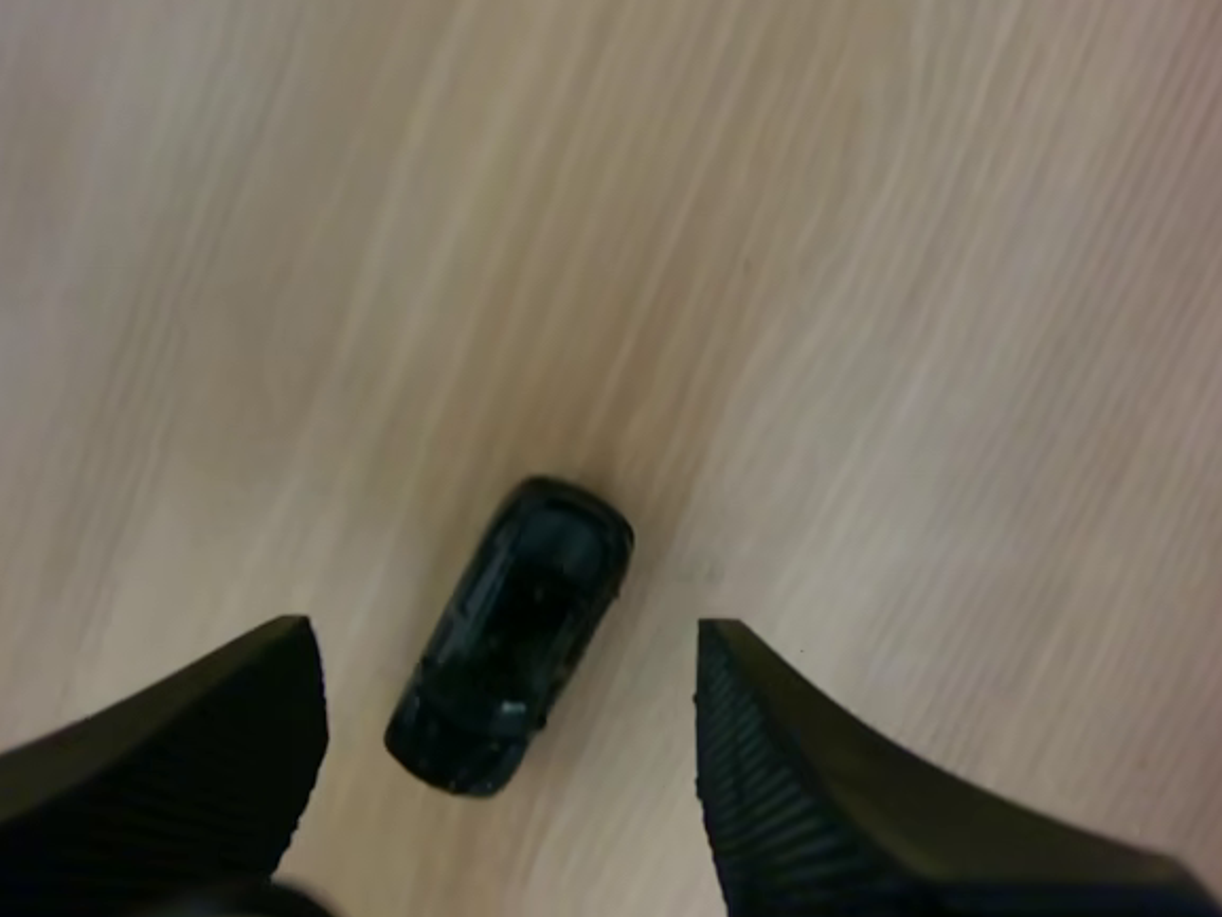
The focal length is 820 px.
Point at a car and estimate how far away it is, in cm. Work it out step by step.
Pixel: (538, 585)
Edges: (431, 785), (589, 492)
Apparent size = √((589 - 431)² + (785 - 492)²) = 333 px
True size ≈ 6.8 cm
Depth = focal length × true size / apparent size = 820 × 6.8 / 333 = 16.7 cm
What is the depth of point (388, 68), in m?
0.157
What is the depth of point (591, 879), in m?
0.184
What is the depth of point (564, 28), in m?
0.156
